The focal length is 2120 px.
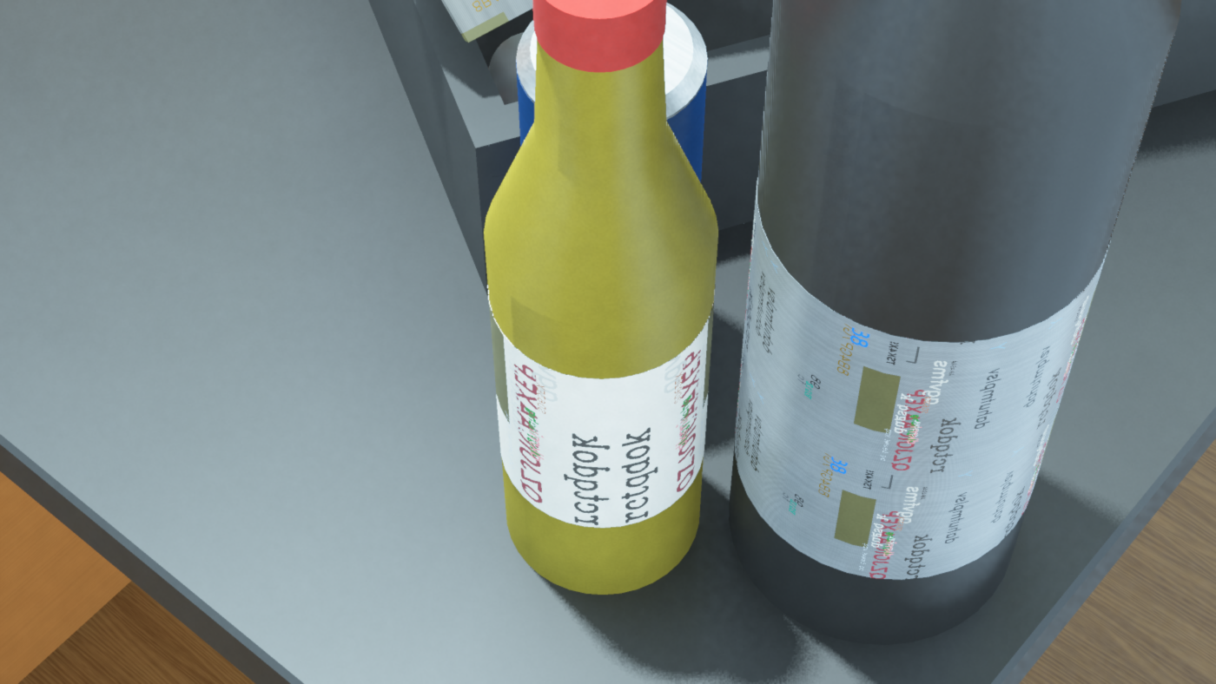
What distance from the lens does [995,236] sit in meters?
0.467

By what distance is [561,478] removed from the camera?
23.07 inches

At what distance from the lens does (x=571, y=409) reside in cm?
55.6

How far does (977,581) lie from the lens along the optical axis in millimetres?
612

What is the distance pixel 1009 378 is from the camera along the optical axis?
51.8cm

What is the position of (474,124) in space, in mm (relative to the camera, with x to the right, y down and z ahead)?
(-41, -66, 645)

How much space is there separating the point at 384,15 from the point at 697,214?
260mm

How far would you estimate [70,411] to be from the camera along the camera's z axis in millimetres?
675

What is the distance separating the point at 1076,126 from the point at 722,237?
28.0cm

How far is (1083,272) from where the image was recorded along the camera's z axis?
1.638 ft

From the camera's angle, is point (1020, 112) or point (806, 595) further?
point (806, 595)

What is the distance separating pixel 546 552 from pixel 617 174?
164 mm

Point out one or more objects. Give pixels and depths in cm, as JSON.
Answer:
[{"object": "bottle", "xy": [601, 307], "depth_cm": 52.0}]

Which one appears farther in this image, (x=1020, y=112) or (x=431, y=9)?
(x=431, y=9)

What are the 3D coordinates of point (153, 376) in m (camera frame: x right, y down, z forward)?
(-0.147, 0.011, 0.683)

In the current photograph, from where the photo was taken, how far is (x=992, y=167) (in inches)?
17.63

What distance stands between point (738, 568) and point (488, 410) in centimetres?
9.7

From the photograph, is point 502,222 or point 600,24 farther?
point 502,222
